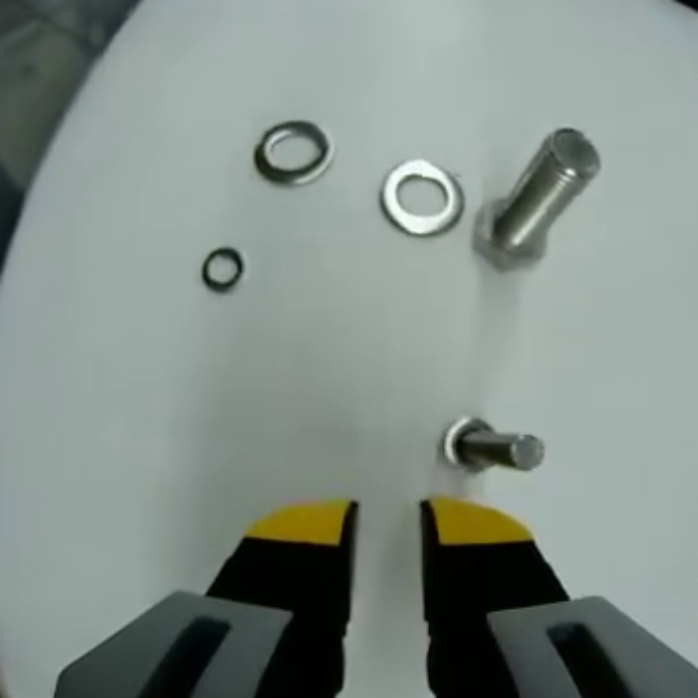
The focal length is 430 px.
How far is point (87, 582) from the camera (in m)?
0.13
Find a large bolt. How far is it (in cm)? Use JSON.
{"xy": [511, 226], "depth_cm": 15.3}
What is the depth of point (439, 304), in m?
0.17
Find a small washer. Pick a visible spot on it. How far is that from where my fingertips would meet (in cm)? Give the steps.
Where the fingertips would meet: pixel (385, 510), depth ≈ 12.5 cm
Small washer: pixel (413, 224), depth ≈ 17.2 cm
Ahead = object depth - fingertip depth = 17.2 - 12.5 = 4.7 cm
Right of the fingertips ≈ 1.3 cm
Down from the fingertips ≈ -9.9 cm
Straight-line distance = sqrt(ahead^2 + right^2 + down^2) = sqrt(4.7^2 + 1.3^2 + (-9.9)^2) = 11.0 cm
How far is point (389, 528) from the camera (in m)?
0.14
